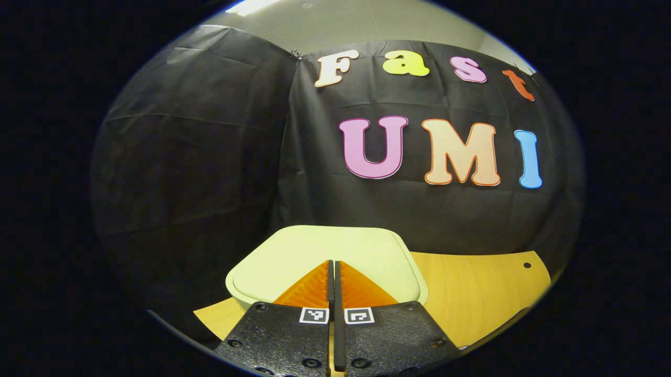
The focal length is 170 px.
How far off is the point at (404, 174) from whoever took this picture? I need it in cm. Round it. 61 centimeters.
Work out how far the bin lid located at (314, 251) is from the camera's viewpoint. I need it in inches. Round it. 8 inches.
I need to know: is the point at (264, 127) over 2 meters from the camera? No.
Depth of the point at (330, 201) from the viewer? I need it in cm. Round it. 77 centimeters.
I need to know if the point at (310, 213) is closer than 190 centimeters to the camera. Yes.
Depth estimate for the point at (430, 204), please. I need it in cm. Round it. 57 centimeters.
